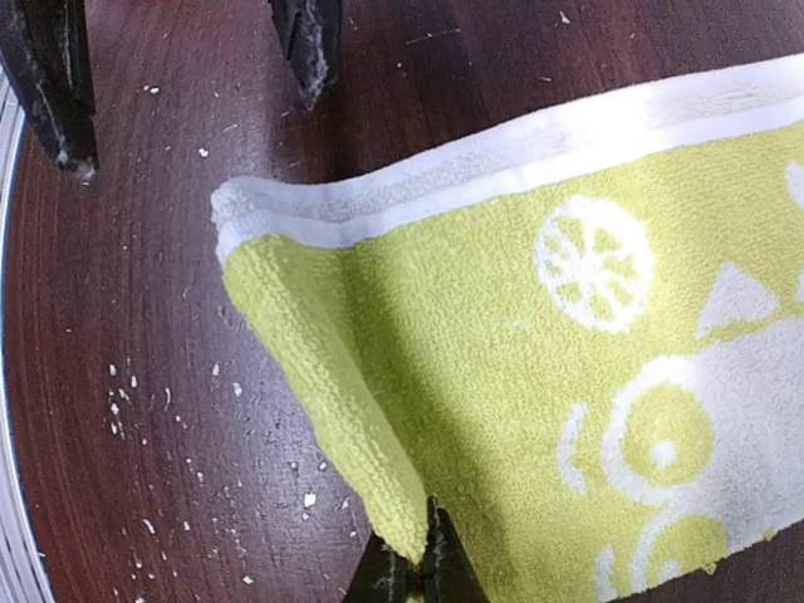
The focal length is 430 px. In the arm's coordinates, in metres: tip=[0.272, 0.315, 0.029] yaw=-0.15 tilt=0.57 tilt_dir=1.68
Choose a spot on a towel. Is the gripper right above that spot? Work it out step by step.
Towel: pixel (534, 323)
Going straight down, the gripper lands at: (425, 503)
Error right in the picture ≈ 0.028 m
Error up in the picture ≈ 0.049 m
Picture right, in the arm's axes = (cos(yaw), sin(yaw)) = (cos(-0.15), sin(-0.15)) = (0.989, -0.149)
Picture up, in the arm's axes = (-sin(yaw), cos(yaw)) = (0.149, 0.989)
Move = error right · picture right + error up · picture up = 0.028 · (0.989, -0.149) + 0.049 · (0.149, 0.989) = (0.035, 0.044) m
New position = tip + move = (0.272, 0.315) + (0.035, 0.044) = (0.307, 0.359) m
Distance to move = √(0.035² + 0.044²) = 0.056 m
Lined up (within 0.02 m)? 0.056 ≥ 0.02, so no
